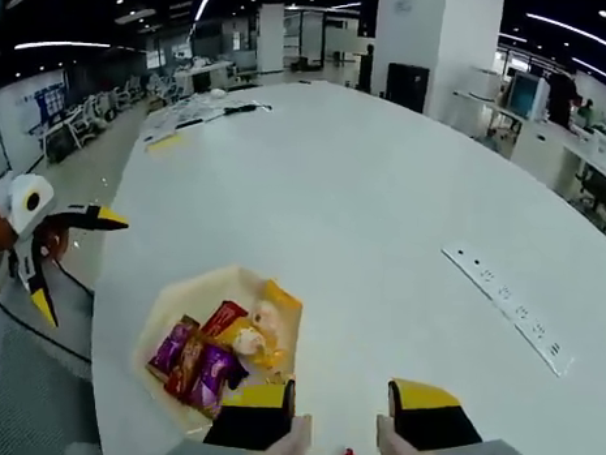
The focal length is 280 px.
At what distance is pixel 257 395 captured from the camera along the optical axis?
82mm

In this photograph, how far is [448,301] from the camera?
1.082ft

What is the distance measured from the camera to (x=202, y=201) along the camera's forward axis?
54.3 cm

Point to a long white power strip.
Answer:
[503,305]

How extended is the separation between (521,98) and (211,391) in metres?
2.537

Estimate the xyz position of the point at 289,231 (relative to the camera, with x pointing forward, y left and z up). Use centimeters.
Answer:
(45.7, 2.2, -0.6)

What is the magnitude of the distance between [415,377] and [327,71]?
6702 millimetres

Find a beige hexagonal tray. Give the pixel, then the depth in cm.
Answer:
(173, 305), 32.7 cm

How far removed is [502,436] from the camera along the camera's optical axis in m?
0.174

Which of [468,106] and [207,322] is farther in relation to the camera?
[468,106]

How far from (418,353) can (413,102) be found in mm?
2698

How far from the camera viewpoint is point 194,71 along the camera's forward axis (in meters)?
4.304

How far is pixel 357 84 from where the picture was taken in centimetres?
344.9

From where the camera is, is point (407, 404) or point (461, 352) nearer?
point (407, 404)

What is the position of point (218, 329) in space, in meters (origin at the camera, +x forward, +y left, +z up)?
(0.294, 0.102, -0.114)

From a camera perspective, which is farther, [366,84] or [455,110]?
[366,84]

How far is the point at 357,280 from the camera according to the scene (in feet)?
1.209

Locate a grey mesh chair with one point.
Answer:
(22, 389)

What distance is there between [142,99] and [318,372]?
7390mm

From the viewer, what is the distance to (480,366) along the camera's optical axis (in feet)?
0.815
